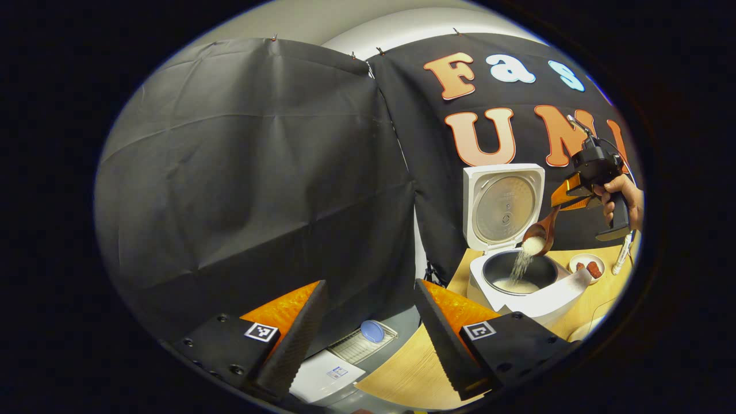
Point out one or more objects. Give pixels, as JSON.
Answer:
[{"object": "open rice cooker", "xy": [520, 275]}]

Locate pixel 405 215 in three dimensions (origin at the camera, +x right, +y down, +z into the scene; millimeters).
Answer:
(195, 44, 962)

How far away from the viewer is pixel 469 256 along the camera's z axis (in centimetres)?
71.0

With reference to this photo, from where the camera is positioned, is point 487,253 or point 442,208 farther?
point 442,208

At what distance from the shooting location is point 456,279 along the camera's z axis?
55.7cm

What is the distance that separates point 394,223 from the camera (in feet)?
2.925

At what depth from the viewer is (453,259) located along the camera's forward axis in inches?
38.51

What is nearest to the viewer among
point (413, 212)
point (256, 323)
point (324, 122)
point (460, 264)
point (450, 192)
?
point (256, 323)

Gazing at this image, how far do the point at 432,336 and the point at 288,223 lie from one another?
0.465 m

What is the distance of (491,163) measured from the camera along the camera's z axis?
65.0 cm

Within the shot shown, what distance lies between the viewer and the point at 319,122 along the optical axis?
562 millimetres

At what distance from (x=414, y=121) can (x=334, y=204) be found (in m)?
0.680

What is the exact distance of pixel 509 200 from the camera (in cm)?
35.5

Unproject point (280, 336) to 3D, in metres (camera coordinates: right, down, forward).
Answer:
(-0.044, 0.072, 0.063)

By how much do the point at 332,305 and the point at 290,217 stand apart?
0.428 meters

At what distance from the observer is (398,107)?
2.906 ft

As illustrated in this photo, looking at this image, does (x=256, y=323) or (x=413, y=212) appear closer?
(x=256, y=323)

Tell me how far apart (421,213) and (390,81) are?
92.4 cm
